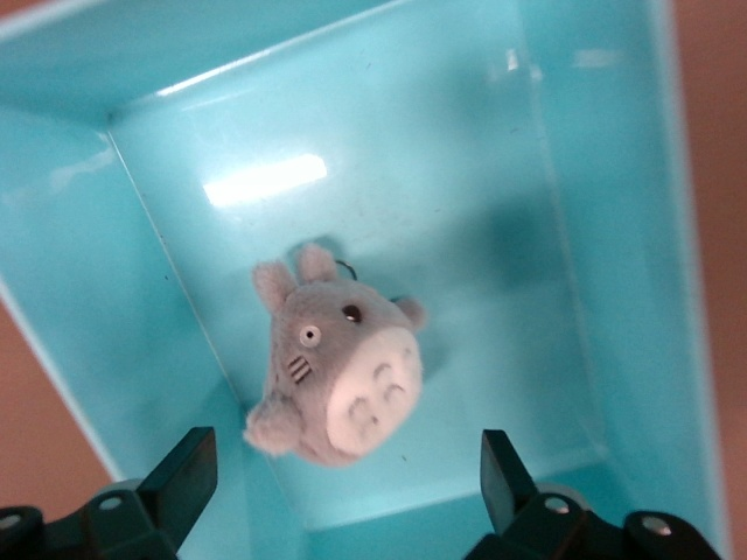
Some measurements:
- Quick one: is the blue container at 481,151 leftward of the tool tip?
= no
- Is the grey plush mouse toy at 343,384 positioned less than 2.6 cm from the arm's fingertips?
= no
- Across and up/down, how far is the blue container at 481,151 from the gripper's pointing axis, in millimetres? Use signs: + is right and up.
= 65, 126
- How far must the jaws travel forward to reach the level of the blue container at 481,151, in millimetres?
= 86
